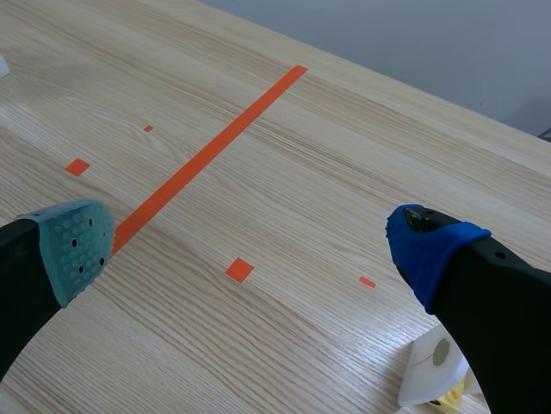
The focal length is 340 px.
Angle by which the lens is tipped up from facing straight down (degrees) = 35
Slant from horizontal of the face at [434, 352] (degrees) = 88
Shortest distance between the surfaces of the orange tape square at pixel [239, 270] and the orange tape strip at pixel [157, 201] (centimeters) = 9.5
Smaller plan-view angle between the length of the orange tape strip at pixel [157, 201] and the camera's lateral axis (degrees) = 58
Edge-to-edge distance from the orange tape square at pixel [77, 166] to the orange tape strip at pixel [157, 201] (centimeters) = 8.1
